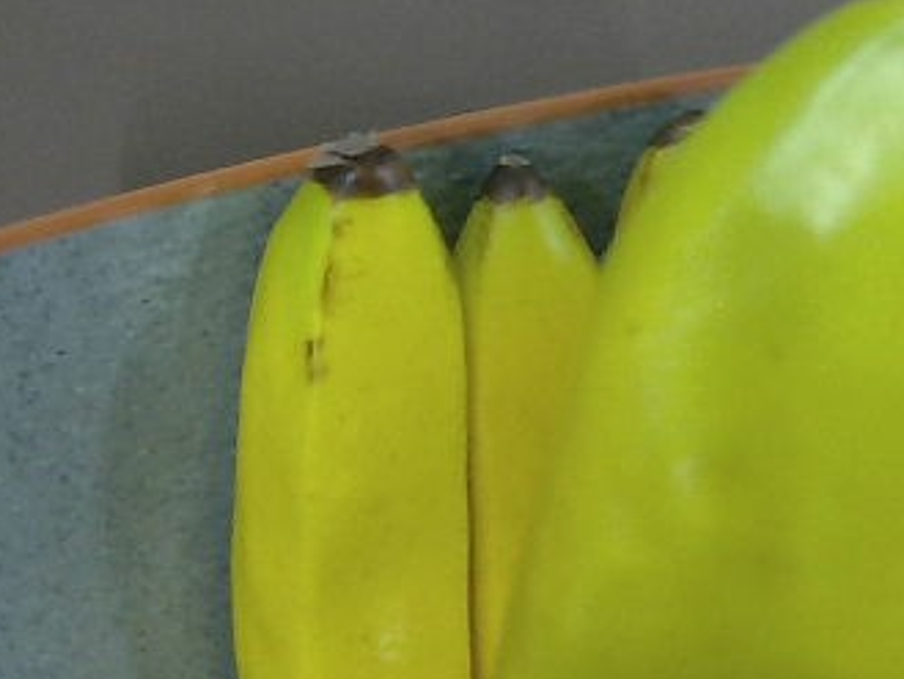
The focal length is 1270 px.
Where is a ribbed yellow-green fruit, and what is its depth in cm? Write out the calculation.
Location: (350, 534)
Endpoints: (236, 509), (464, 505)
Size in pixels = sqrt((464 - 236)^2 + (509 - 505)^2) = 228 px
Real size ≈ 3.9 cm
Depth = focal length * real size / size in pixels = 1270 * 3.9 / 228 = 21.7 cm
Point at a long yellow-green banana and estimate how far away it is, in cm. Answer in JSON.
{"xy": [751, 556], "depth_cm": 12.9}
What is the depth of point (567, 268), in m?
0.228
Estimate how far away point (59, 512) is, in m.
0.217
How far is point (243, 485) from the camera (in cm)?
21.9
